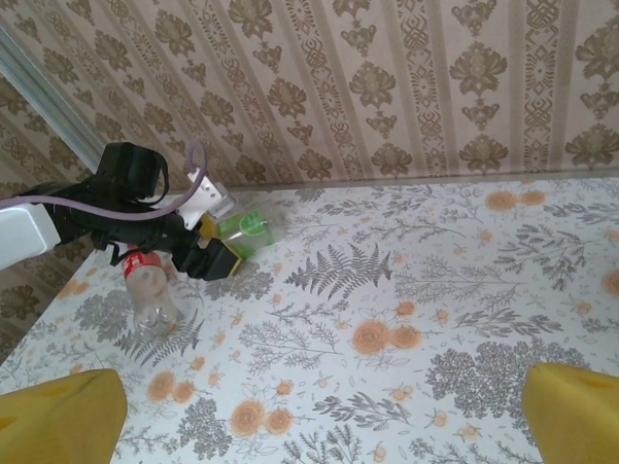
The depth of the plastic bottle at (x=146, y=288) is 0.623 meters.
Of point (x=240, y=377) and point (x=290, y=451), the one in front from the camera's view is point (x=290, y=451).
From the viewpoint of this photo, point (x=35, y=419) is 0.069 meters away.
Seen from the camera, point (x=407, y=361) lies further off than point (x=581, y=428) by about 0.375 meters.
Point (x=337, y=428) is at a depth of 0.426 meters.
The distance from the camera to point (x=24, y=386) is 0.638 meters.
In the real scene, point (x=240, y=377) and the plastic bottle at (x=146, y=288) are separated by 0.220 meters, point to point.
